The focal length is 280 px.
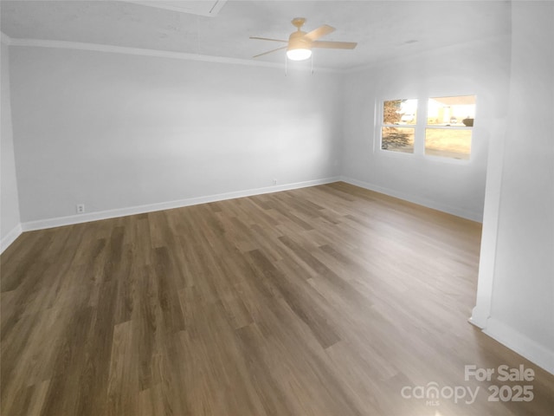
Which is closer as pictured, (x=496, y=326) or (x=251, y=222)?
(x=496, y=326)

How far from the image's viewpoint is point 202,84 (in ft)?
16.5

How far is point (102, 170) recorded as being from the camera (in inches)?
177

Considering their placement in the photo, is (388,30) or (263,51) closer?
(388,30)

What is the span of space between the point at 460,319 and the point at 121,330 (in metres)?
2.57

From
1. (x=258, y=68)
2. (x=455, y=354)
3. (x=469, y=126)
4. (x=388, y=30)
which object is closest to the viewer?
(x=455, y=354)

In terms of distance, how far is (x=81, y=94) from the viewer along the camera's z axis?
417 centimetres

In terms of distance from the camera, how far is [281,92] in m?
5.83

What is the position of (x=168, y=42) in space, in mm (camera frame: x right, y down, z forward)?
(-1577, -2407, 4043)

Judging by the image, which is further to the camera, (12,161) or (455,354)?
(12,161)

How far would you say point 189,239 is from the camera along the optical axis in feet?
12.3

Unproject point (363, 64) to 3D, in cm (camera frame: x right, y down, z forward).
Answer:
(178, -293, 570)

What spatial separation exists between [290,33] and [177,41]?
5.50 feet

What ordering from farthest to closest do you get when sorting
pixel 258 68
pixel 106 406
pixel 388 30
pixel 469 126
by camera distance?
1. pixel 258 68
2. pixel 469 126
3. pixel 388 30
4. pixel 106 406

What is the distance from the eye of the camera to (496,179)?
187cm

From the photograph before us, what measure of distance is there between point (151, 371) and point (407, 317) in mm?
1845

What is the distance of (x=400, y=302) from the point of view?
92.7 inches

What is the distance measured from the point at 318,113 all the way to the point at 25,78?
5105mm

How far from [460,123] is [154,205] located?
17.3 ft

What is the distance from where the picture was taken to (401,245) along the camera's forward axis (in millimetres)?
3449

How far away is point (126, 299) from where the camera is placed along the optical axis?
2477mm

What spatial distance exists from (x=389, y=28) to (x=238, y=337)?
12.8 feet

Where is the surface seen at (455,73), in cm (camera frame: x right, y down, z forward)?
(275, -207, 428)
